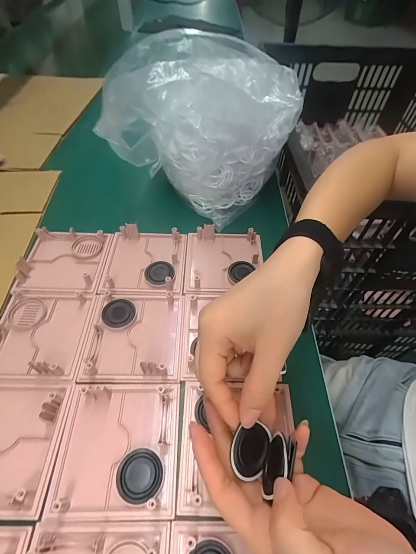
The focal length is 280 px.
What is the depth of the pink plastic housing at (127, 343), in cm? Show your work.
Opposite edges: (87, 339), (180, 338)
Real size ~ 10.8 cm
Size in the image = sqrt((180 - 87)**2 + (339 - 338)**2) = 93 px
Distance = focal length * real size / size in the image = 280 * 10.8 / 93 = 32.5 cm
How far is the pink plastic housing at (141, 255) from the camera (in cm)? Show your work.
Opposite edges: (107, 259), (184, 259)
Real size ~ 10.5 cm
Size in the image = 184 - 107 = 77 px
Distance = focal length * real size / size in the image = 280 * 10.5 / 77 = 38.2 cm
